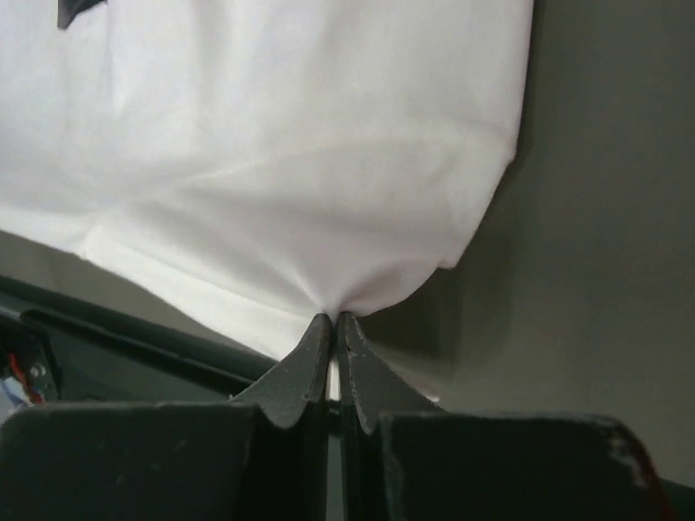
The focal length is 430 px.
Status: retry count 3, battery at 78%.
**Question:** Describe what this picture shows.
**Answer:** A dark two-fingered gripper pinches the edge of a white cloth lying on a plain grey surface.

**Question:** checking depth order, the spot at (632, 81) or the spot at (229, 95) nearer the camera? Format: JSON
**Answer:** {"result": "spot at (632, 81)"}

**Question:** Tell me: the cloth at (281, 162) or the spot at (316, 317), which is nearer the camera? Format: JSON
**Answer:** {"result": "spot at (316, 317)"}

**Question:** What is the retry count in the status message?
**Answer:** 3 retries

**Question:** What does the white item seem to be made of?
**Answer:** It seems to be made of soft woven fabric.

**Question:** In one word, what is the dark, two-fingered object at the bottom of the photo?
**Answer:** Gripper

